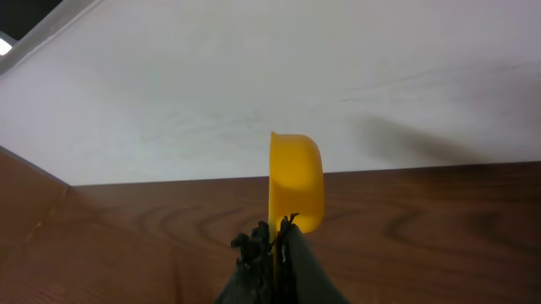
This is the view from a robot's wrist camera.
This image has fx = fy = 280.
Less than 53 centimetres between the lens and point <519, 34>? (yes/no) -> yes
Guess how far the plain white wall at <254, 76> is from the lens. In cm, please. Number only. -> 33.1
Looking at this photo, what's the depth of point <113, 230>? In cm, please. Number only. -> 64.5
